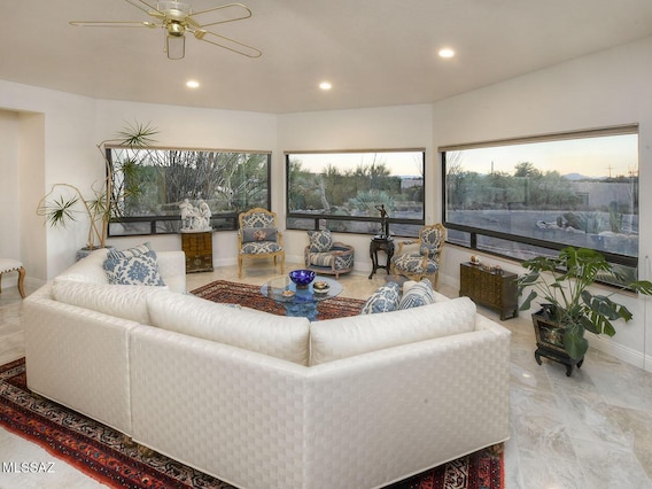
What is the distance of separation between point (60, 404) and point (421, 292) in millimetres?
2390

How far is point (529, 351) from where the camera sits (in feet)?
11.3

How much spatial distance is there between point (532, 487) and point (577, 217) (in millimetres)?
2905

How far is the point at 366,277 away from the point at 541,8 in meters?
4.18

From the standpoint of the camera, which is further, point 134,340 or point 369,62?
point 369,62

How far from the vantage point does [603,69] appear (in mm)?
3458

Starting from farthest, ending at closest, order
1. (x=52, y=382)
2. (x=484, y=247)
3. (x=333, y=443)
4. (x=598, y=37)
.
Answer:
(x=484, y=247)
(x=598, y=37)
(x=52, y=382)
(x=333, y=443)

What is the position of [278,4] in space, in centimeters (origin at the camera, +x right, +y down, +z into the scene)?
(-33, -168, 275)

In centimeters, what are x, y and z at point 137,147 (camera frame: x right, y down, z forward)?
(-288, -148, 598)

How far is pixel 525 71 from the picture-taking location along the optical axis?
4.17 meters

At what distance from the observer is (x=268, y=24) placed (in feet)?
10.2

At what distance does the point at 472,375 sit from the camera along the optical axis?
1.93 m

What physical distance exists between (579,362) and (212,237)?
5412mm

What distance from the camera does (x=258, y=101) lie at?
19.3 feet

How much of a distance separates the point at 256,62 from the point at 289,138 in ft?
9.39

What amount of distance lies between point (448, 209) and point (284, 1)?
400 cm

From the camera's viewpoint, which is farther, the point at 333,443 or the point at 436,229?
the point at 436,229

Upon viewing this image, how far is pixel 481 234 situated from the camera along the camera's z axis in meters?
5.18

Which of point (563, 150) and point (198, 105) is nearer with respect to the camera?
point (563, 150)

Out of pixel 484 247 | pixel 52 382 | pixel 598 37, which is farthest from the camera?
pixel 484 247

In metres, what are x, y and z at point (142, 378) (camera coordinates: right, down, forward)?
(-0.93, 0.68, 1.99)

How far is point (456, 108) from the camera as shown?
17.6ft

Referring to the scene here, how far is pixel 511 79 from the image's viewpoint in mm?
4450
